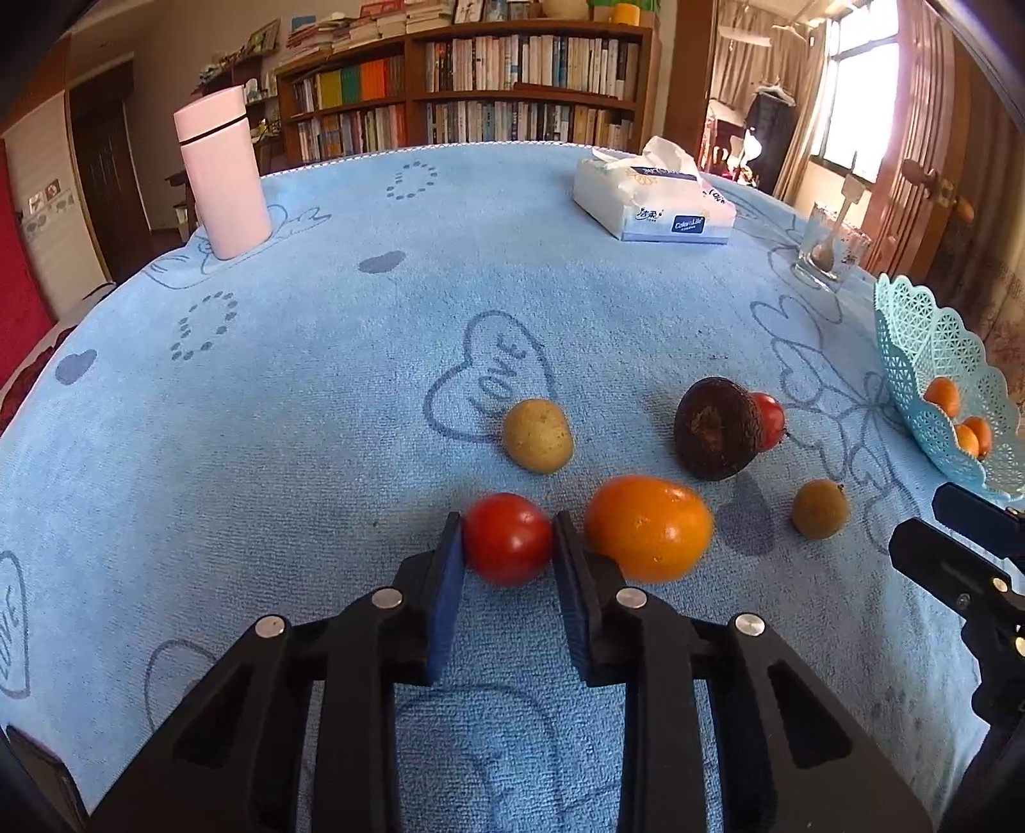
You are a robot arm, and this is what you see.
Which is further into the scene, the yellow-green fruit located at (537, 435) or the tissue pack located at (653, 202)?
the tissue pack
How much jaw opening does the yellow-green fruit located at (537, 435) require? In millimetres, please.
about 25 mm
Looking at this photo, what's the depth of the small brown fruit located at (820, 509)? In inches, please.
about 4.7 in
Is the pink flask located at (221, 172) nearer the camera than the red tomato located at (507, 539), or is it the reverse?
the red tomato
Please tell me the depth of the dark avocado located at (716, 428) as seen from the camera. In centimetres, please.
about 13.8 cm
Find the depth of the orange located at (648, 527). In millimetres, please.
about 101 mm
